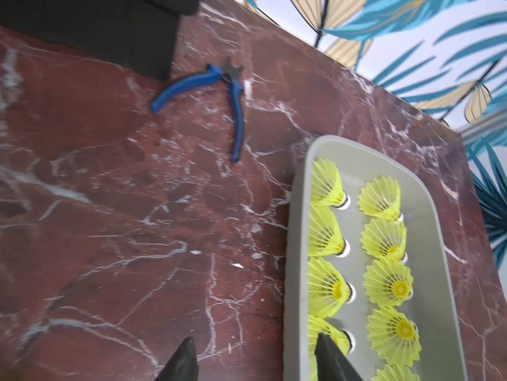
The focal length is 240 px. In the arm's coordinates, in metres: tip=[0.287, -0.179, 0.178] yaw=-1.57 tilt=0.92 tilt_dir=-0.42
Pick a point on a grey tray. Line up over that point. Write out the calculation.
Grey tray: at (362, 163)
Where the gripper would land: (175, 320)
Offset right in the image ≈ 0.243 m
Offset up in the image ≈ 0.203 m
Image right, in the arm's axes = (cos(yaw), sin(yaw)) = (cos(-1.57), sin(-1.57)) = (0.001, -1.000)
Image up, in the arm's axes = (-sin(yaw), cos(yaw)) = (1.000, 0.001)
Move = offset right * image right + offset up * image up = 0.243 * (0.001, -1.000) + 0.203 * (1.000, 0.001) = (0.203, -0.243) m
Target = tip + move = (0.287, -0.179) + (0.203, -0.243) = (0.490, -0.422) m
Distance to move = sqrt(0.203^2 + (-0.243)^2) = 0.317 m
Already lined up (within 0.02 m)? 0.317 >= 0.02, so no
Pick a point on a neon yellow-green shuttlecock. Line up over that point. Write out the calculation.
Neon yellow-green shuttlecock: at (393, 331)
Where the gripper would land: (175, 320)
Offset right in the image ≈ 0.279 m
Offset up in the image ≈ -0.018 m
Image right, in the arm's axes = (cos(yaw), sin(yaw)) = (cos(-1.57), sin(-1.57)) = (0.001, -1.000)
Image up, in the arm's axes = (-sin(yaw), cos(yaw)) = (1.000, 0.001)
Move = offset right * image right + offset up * image up = 0.279 * (0.001, -1.000) + (-0.018) * (1.000, 0.001) = (-0.018, -0.279) m
Target = tip + move = (0.287, -0.179) + (-0.018, -0.279) = (0.269, -0.458) m
Distance to move = sqrt((-0.018)^2 + (-0.279)^2) = 0.280 m
Already lined up (within 0.02 m)? 0.280 >= 0.02, so no
